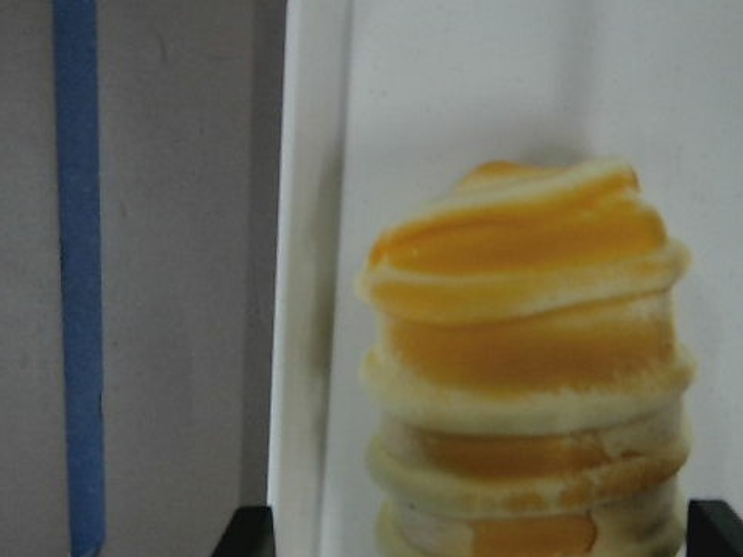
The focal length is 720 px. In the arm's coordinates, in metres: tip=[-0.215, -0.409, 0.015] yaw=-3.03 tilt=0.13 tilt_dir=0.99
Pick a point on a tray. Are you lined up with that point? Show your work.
Tray: pixel (720, 39)
Going straight down, the gripper lands at: (478, 528)
Error right in the picture ≈ 0.051 m
Error up in the picture ≈ 0.104 m
Picture right, in the arm's axes = (cos(yaw), sin(yaw)) = (cos(-3.03), sin(-3.03)) = (-0.994, -0.111)
Picture up, in the arm's axes = (-sin(yaw), cos(yaw)) = (0.111, -0.994)
Move = error right × picture right + error up × picture up = 0.051 × (-0.994, -0.111) + 0.104 × (0.111, -0.994) = (-0.039, -0.109) m
Target = tip + move = (-0.215, -0.409) + (-0.039, -0.109) = (-0.254, -0.518) m
Distance to move = √((-0.039)² + (-0.109)²) = 0.116 m
Lined up (within 0.02 m)? 0.116 ≥ 0.02, so no
